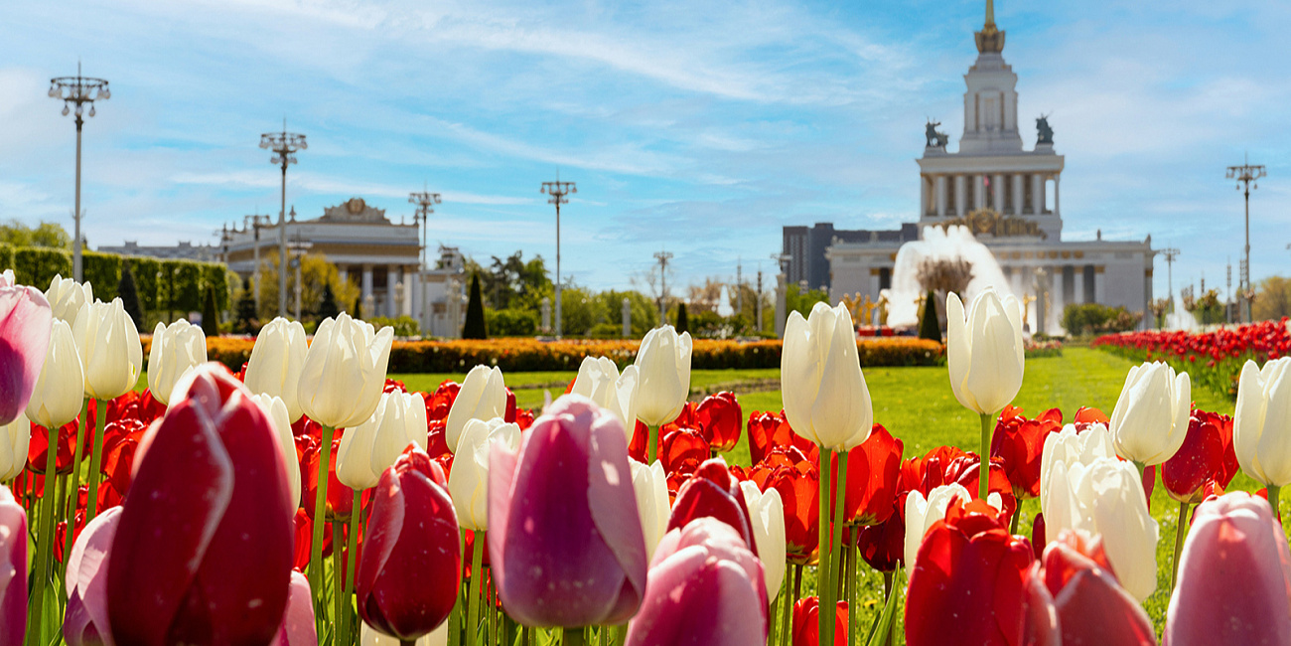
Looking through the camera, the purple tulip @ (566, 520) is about 41 cm away.
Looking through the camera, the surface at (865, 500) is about 67 cm away.
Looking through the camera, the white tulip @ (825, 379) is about 57 cm away.
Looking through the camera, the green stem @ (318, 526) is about 60 cm away.
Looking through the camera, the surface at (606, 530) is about 41 cm away.
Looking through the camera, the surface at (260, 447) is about 39 cm away.
